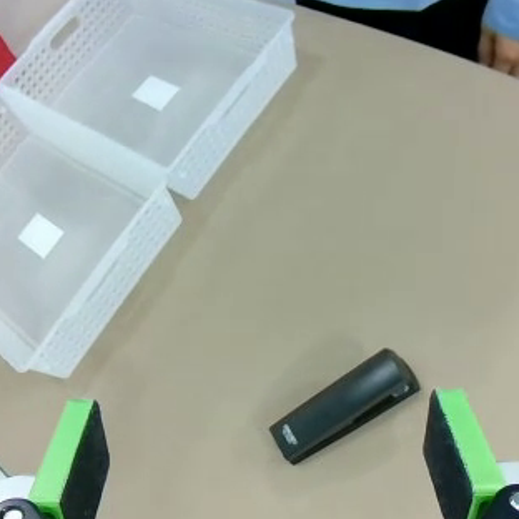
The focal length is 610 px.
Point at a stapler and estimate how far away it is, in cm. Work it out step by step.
Location: (343, 403)
Edge pixels: (277, 448), (408, 365)
Size in pixels = √((408 − 277)² + (448 − 365)²) = 155 px
True size ≈ 11.6 cm
Depth = focal length × true size / size in pixels = 610 × 11.6 / 155 = 45.7 cm
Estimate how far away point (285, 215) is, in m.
0.565
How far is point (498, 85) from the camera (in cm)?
56.7
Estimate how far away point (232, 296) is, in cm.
54.2
